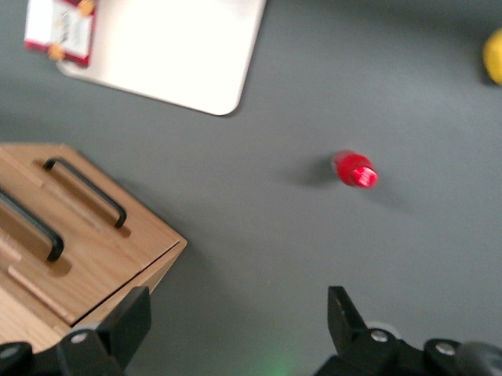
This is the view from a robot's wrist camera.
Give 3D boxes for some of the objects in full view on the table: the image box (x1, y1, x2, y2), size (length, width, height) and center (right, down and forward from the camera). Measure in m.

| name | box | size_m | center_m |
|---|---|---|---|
| red bottle | [333, 150, 378, 189] | [0.042, 0.040, 0.188] | [0.155, -0.036, 0.476] |

